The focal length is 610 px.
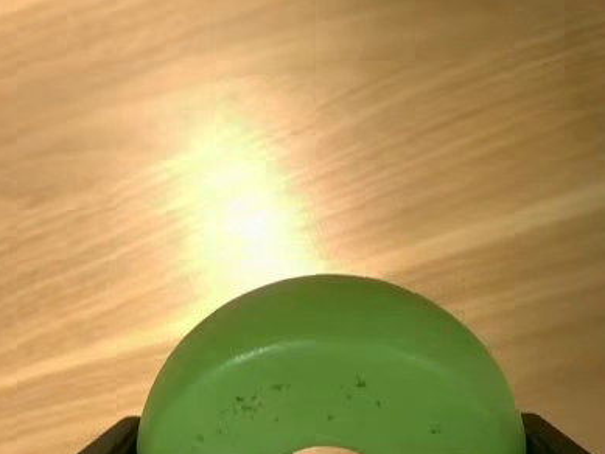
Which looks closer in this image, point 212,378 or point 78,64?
point 212,378

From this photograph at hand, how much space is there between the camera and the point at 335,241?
11.17 inches

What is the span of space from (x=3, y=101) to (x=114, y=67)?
5.3 centimetres

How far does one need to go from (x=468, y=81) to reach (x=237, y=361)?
20.7cm

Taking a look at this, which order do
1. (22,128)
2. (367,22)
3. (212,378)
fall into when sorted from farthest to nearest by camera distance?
1. (22,128)
2. (367,22)
3. (212,378)

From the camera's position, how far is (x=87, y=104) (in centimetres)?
26.7

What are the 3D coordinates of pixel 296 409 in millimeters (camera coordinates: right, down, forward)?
(-1, 25, 81)

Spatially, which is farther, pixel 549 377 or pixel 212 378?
pixel 549 377

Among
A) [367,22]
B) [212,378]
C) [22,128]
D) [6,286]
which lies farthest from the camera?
[6,286]

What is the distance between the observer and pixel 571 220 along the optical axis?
0.273 meters

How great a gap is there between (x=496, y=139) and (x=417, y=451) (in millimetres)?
204

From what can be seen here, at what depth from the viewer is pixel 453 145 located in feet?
0.868

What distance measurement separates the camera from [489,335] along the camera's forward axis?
0.296 metres

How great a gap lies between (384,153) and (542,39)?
3.12 inches

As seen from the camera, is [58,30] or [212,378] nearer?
[212,378]

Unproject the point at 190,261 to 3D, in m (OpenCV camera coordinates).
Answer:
(-0.053, 0.017, 0.292)

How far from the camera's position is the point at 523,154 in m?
0.264

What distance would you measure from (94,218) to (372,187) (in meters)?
0.130

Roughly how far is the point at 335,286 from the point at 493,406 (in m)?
0.028

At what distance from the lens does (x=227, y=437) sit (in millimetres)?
83

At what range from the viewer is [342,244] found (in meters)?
0.284

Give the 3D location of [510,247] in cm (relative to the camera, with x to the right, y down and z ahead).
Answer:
(9.7, 1.0, 28.0)

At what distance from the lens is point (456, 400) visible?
0.266 ft
